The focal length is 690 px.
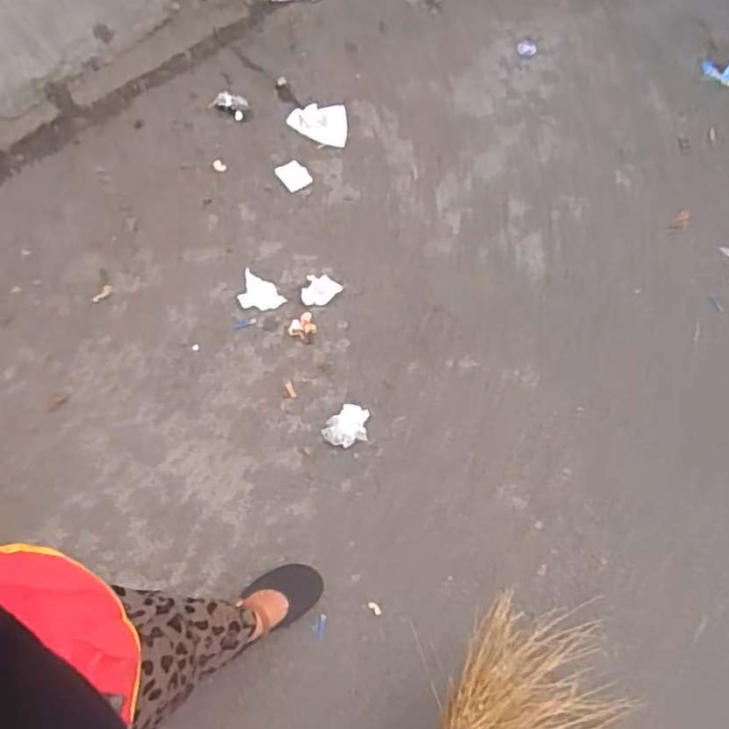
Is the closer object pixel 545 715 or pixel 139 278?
pixel 545 715

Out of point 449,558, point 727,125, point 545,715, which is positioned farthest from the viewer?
point 727,125

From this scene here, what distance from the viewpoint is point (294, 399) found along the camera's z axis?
4.347 feet

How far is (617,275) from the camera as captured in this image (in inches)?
57.95

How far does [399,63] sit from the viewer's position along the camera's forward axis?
1.693 metres

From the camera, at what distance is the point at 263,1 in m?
1.809

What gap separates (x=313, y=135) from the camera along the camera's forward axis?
64.20 inches

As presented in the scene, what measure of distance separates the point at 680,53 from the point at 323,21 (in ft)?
2.803

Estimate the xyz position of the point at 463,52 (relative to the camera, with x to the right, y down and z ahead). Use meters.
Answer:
(0.233, -0.731, 1.726)

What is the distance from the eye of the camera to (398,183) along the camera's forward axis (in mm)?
1589

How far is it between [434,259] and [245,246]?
41.0 centimetres

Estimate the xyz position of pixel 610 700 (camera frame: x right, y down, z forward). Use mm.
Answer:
(396, 544, 1083)

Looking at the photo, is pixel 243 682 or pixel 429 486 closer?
pixel 243 682

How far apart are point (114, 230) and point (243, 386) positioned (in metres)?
0.491

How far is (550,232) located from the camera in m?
1.514

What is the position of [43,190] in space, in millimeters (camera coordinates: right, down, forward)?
(-718, -381, 1572)

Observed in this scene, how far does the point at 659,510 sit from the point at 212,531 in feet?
2.651

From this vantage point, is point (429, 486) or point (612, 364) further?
point (612, 364)

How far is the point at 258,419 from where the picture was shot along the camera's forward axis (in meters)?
1.310

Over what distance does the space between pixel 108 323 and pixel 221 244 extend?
302 mm

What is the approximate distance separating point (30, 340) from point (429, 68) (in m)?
1.084

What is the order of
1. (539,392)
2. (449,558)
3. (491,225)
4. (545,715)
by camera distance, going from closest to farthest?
(545,715) < (449,558) < (539,392) < (491,225)

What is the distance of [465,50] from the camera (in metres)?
1.729
